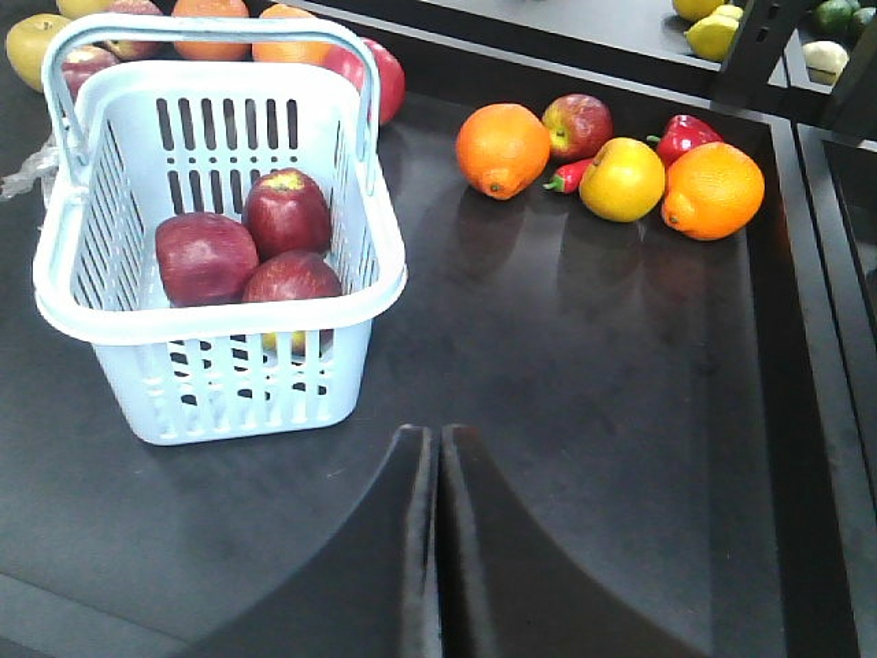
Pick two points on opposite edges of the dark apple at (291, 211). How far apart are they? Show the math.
Physical size ≈ 6.8 cm
Edges: (242, 218), (328, 207)
Size in the image = √((328 - 242)² + (218 - 207)²) = 87 px
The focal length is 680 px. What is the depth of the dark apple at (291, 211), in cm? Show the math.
Depth = focal length · physical size / size in the image = 680 · 6.8 / 87 = 53.1 cm
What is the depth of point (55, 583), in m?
0.39
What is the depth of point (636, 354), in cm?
56.7
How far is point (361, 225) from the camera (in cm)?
46.3
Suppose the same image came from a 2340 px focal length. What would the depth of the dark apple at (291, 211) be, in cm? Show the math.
Depth = focal length · physical size / size in the image = 2340 · 6.8 / 87 = 182.9 cm
